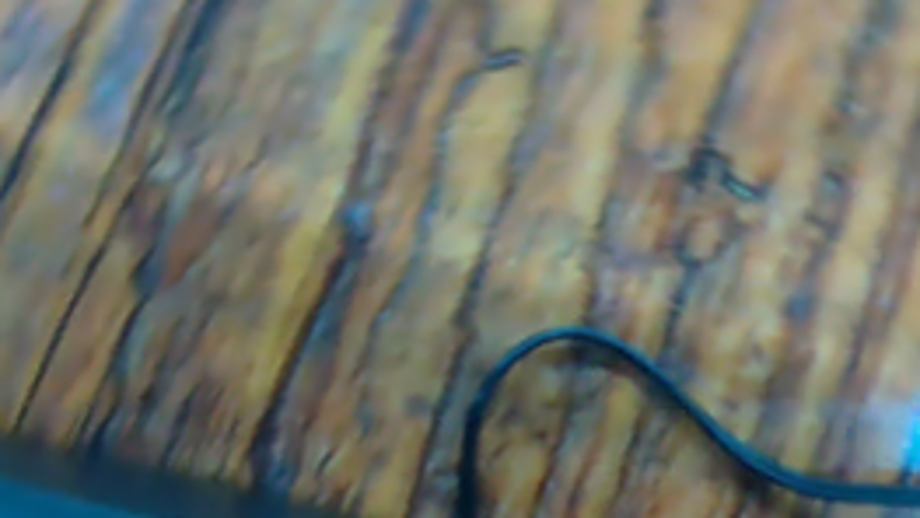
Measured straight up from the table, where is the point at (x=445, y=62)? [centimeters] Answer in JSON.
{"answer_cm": 0.0}

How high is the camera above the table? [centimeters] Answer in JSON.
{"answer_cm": 36.3}

